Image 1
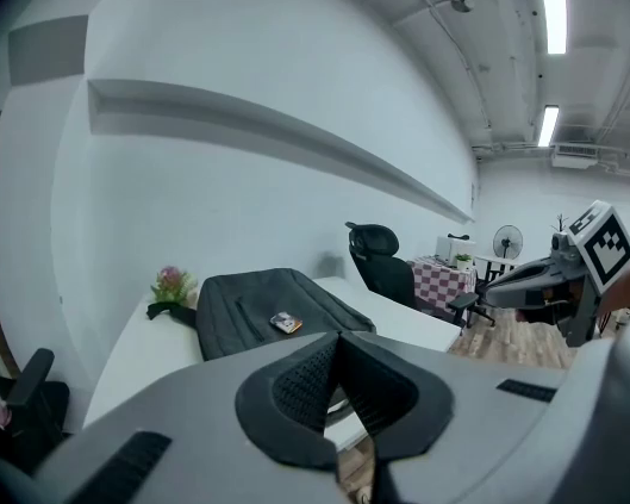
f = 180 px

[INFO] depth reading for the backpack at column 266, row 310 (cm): 42.3
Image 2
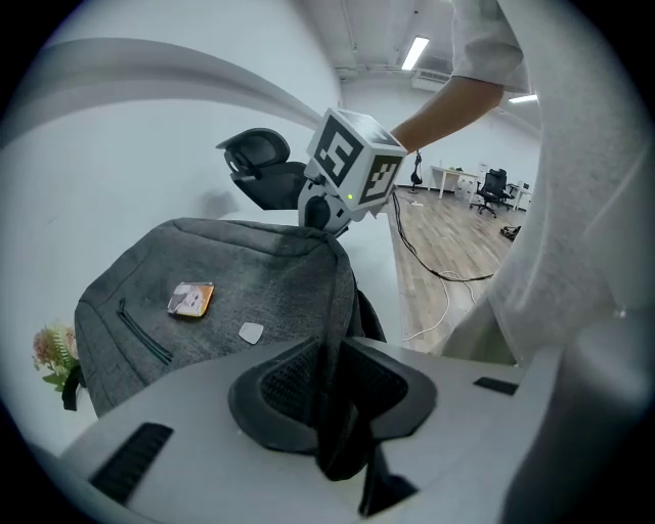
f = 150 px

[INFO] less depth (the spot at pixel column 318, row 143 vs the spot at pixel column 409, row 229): spot at pixel column 318, row 143
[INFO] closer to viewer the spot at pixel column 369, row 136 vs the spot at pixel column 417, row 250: spot at pixel column 369, row 136
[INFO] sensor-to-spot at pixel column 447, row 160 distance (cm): 291.0
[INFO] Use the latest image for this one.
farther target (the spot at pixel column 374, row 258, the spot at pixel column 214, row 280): spot at pixel column 374, row 258
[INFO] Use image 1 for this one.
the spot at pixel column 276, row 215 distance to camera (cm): 86.4
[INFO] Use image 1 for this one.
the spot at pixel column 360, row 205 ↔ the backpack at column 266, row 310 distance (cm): 98.4
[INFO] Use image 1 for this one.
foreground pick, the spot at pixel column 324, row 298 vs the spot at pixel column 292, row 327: spot at pixel column 292, row 327
